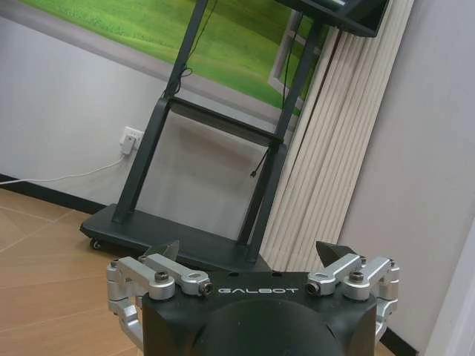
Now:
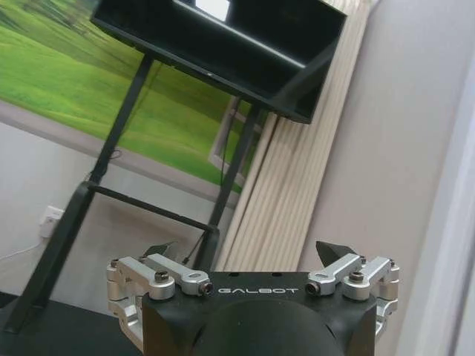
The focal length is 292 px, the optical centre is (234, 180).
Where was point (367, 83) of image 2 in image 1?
out of view
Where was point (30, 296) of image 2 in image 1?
[128, 194]
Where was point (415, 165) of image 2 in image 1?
out of view
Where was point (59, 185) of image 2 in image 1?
[134, 107]
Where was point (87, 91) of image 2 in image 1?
[153, 15]
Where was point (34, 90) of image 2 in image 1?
[105, 15]
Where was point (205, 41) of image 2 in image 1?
out of view
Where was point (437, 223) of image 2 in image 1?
out of view
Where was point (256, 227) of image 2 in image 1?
[318, 144]
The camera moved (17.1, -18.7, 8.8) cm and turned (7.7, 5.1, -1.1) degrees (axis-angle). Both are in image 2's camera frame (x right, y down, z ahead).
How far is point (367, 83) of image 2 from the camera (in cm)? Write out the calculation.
Same point in image 1: out of view, so can't triangulate
Depth ≈ 144.4 cm
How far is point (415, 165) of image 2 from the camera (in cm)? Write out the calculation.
Same point in image 1: out of view, so can't triangulate
Depth ≈ 100.1 cm
